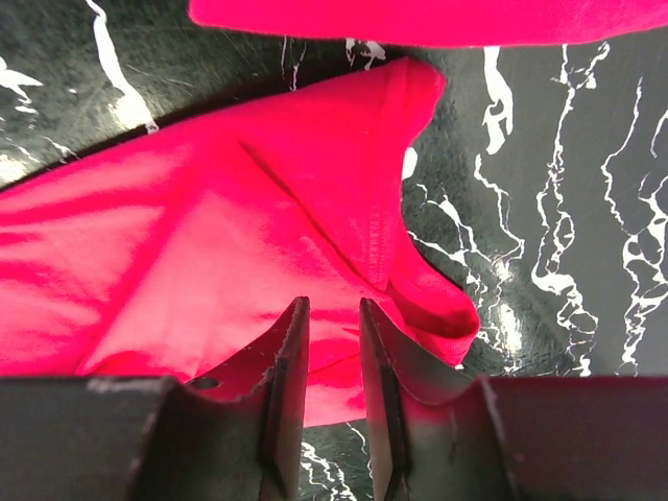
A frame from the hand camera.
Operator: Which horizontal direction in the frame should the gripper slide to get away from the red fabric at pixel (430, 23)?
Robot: Left
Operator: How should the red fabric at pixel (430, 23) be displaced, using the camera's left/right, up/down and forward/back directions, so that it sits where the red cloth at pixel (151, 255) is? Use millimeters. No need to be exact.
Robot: 116 mm to the left, 68 mm down and 75 mm forward
